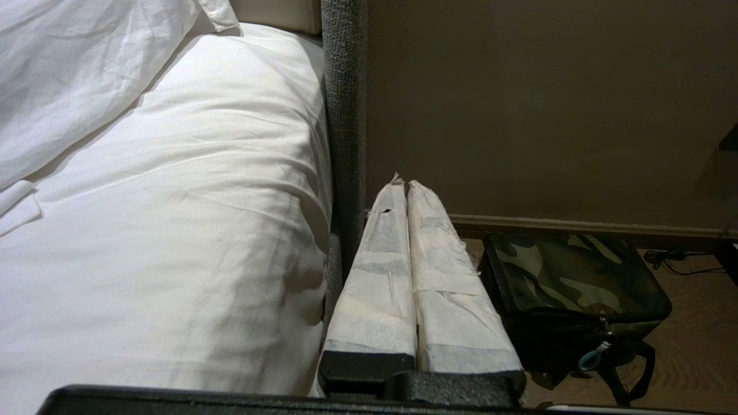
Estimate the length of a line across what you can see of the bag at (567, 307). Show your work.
Real size: about 29.7 cm
Edges: (548, 376), (589, 235)
Size in the image = sqrt((589 - 548)^2 + (376 - 235)^2) = 147 px
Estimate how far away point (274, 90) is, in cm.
38.4
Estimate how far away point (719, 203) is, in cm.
88.4
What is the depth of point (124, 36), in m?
0.347
